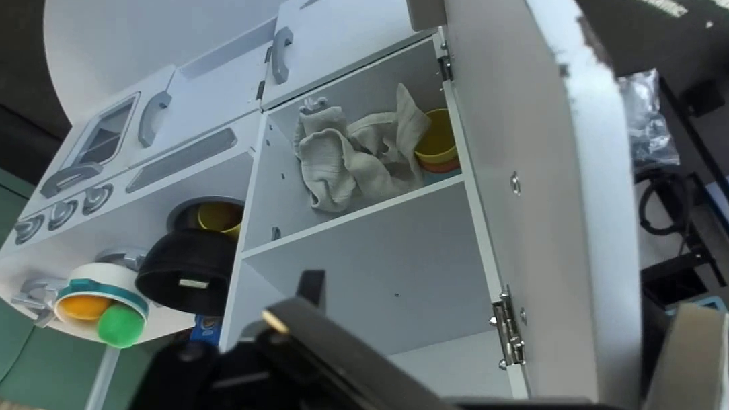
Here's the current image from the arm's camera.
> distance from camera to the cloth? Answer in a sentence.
I'd say 0.674 m.
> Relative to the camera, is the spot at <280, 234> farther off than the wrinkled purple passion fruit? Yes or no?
I'd need a view that shows the wrinkled purple passion fruit, and this one doesn't.
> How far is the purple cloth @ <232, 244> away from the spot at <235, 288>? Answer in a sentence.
I can't find the purple cloth in this picture.
